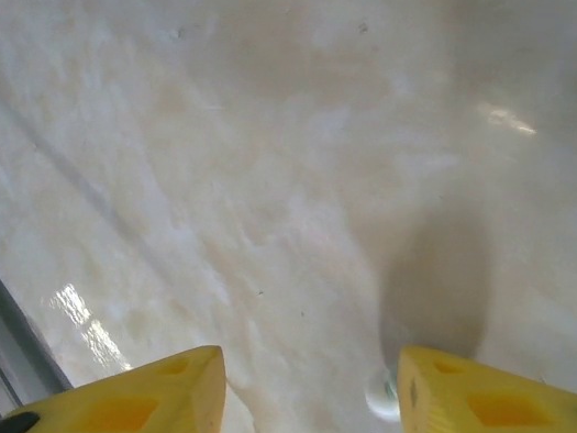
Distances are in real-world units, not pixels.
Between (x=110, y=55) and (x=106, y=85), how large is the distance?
12mm

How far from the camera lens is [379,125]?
0.369ft

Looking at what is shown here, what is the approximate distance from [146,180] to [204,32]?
60 mm

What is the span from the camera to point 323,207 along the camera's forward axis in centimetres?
12.5

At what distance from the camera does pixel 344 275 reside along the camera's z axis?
0.12m

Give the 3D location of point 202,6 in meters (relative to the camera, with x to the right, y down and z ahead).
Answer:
(-0.028, -0.069, 0.142)

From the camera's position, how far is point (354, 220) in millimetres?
120

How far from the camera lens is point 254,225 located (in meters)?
0.14

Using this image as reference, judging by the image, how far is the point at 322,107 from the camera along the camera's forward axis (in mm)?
121

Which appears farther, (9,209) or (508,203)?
(9,209)

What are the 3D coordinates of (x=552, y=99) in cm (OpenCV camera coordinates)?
(5.7, -2.5, 8.9)

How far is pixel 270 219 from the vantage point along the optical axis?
137 mm

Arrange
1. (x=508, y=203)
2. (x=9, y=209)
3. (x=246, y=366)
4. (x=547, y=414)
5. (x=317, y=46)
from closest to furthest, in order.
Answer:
(x=547, y=414) < (x=508, y=203) < (x=317, y=46) < (x=246, y=366) < (x=9, y=209)

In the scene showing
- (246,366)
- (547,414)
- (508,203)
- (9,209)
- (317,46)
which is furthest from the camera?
(9,209)

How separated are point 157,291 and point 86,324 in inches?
2.25

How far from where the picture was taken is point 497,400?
7.0 cm

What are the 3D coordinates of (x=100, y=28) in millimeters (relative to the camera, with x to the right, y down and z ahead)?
(-75, -75, 173)

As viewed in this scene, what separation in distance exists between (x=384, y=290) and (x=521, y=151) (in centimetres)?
5.0

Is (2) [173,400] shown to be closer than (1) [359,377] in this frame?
Yes

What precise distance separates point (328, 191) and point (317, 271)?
0.02m

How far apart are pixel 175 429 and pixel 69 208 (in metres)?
0.16

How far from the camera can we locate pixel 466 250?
0.10 metres

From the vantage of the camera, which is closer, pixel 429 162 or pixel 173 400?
pixel 173 400
